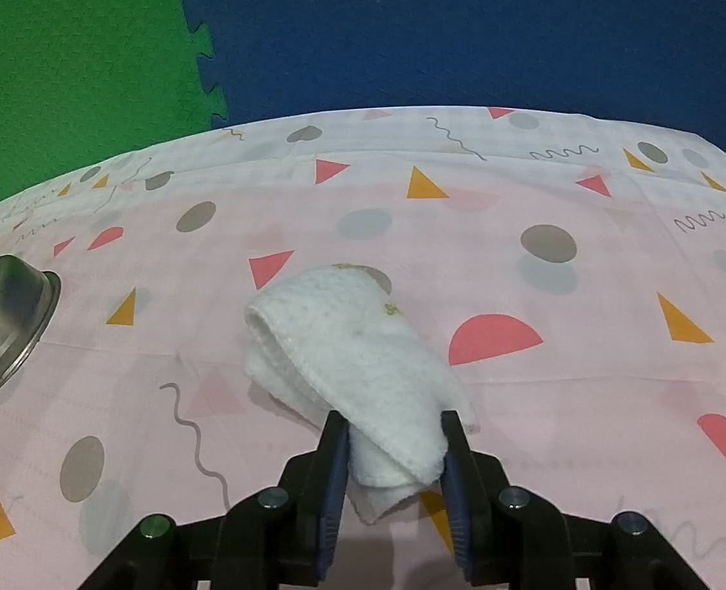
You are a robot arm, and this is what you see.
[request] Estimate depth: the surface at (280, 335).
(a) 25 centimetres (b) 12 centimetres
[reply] b
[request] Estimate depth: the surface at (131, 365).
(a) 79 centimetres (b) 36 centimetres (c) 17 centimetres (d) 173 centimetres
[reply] c
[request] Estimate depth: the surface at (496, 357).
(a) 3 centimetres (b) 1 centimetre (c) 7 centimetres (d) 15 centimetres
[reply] d
